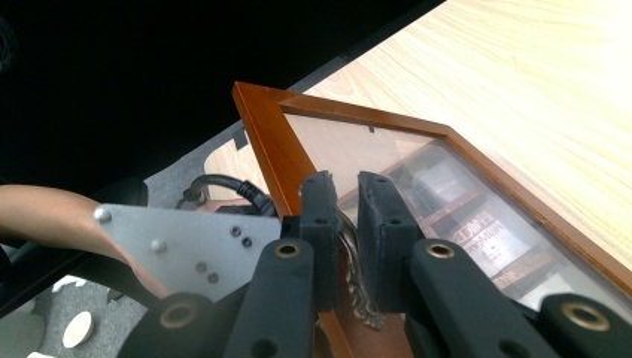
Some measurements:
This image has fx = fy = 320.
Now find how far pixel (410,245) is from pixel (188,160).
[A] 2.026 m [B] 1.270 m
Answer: A
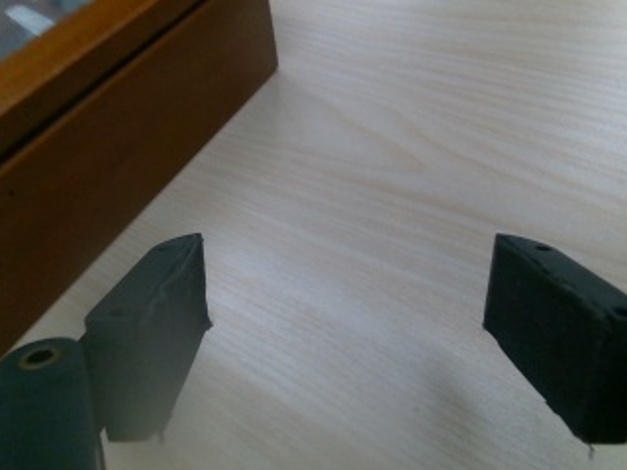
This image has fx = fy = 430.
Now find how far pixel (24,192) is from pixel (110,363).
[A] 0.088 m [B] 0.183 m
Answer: A
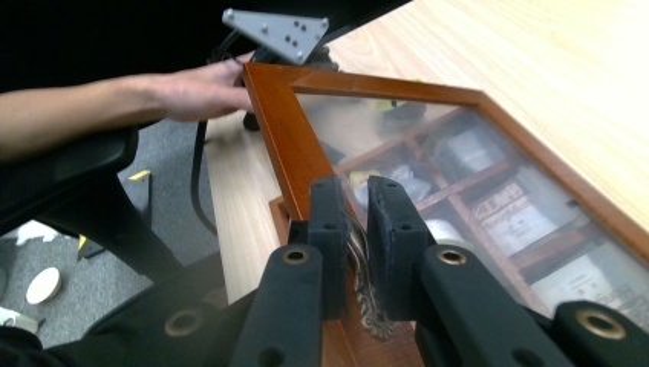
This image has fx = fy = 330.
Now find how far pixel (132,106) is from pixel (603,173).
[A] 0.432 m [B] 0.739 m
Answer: A
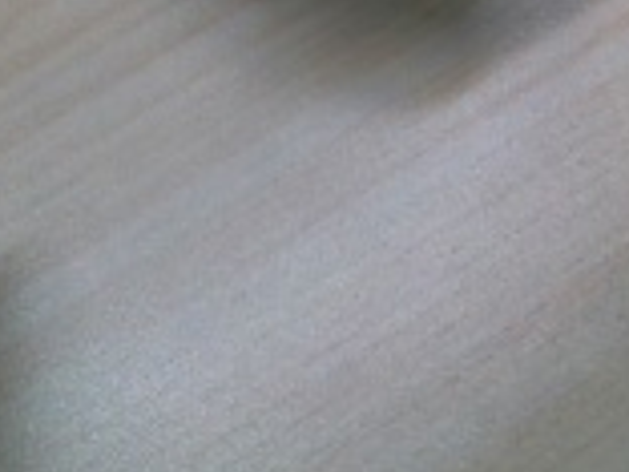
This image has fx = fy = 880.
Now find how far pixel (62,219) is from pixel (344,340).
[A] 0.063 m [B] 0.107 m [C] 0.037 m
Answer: C
